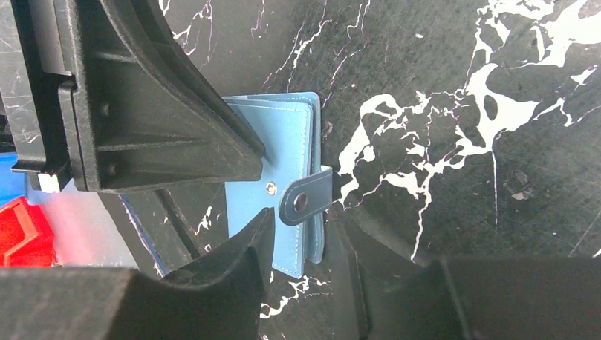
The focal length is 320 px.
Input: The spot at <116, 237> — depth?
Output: Around 44 cm.
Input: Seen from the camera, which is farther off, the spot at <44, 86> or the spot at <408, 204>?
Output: The spot at <408, 204>.
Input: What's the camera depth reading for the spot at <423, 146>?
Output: Around 15 cm.
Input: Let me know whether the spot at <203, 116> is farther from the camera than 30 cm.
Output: No.
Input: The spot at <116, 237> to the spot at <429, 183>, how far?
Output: Around 43 cm.
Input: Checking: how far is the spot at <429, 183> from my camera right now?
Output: Around 15 cm.
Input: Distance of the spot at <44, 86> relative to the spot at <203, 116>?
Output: Around 6 cm.
